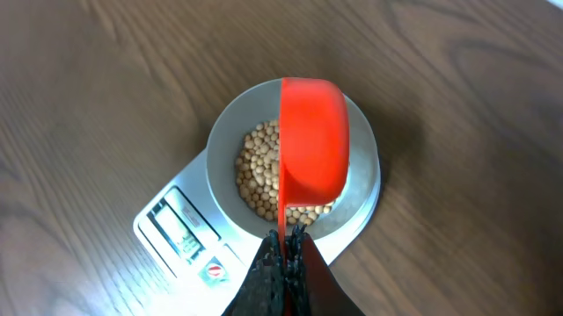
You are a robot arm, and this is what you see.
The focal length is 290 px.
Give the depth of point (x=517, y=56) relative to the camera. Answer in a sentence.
Point (x=517, y=56) sits 285 mm from the camera.
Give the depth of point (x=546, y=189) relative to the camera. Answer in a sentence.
Point (x=546, y=189) sits 253 mm from the camera.
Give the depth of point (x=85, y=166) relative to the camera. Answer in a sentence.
Point (x=85, y=166) sits 306 mm from the camera.
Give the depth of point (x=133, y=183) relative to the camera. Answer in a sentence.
Point (x=133, y=183) sits 296 mm from the camera.
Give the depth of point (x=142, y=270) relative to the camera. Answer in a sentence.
Point (x=142, y=270) sits 273 mm from the camera.
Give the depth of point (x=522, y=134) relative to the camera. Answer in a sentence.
Point (x=522, y=134) sits 266 mm from the camera.
